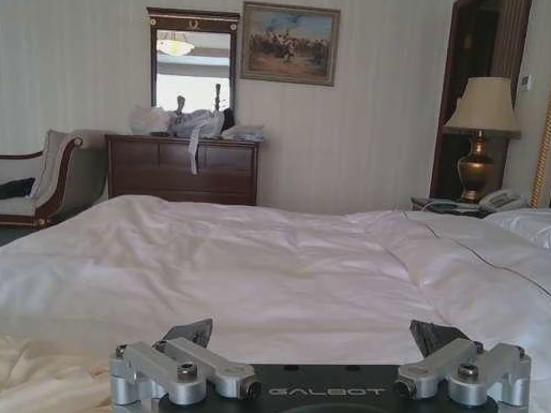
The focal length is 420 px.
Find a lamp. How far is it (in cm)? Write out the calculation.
Pixel: (484, 111)
Edges: (472, 78), (489, 176)
Size in pixels = sqrt((489 - 472)^2 + (176 - 78)^2) = 99 px
True size ≈ 57.3 cm
Distance from the camera = focal length * true size / size in pixels = 420 * 57.3 / 99 = 243.1 cm
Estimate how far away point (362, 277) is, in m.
0.960
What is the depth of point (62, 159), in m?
2.951
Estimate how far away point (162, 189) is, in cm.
329.4
